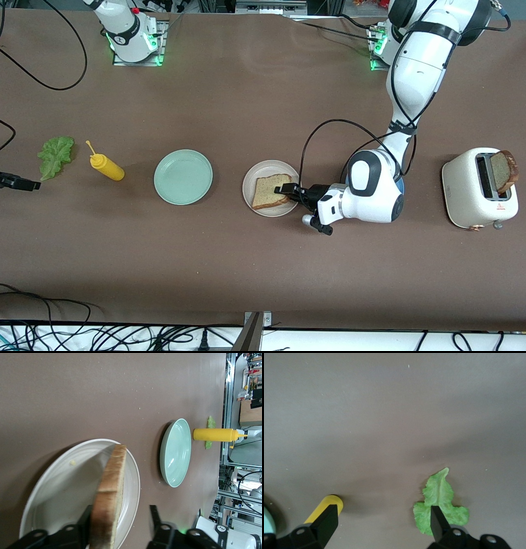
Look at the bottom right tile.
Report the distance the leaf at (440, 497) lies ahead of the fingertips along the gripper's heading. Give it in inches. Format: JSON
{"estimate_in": 5.9}
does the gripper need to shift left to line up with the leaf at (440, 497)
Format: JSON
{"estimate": false}
